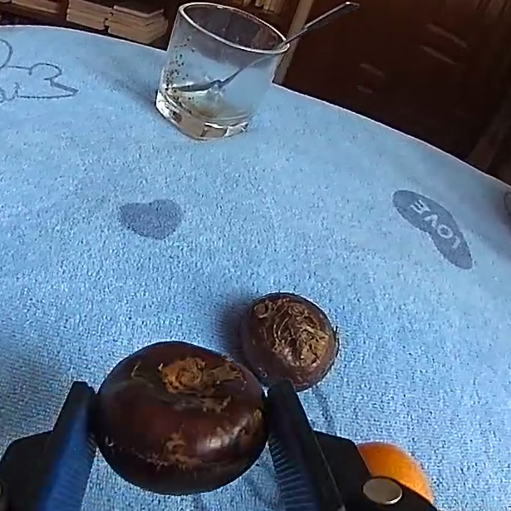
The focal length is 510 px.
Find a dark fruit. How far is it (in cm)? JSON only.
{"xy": [179, 425], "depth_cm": 10.2}
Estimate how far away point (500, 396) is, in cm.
22.2
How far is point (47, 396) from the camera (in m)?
0.163
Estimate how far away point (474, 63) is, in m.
1.587
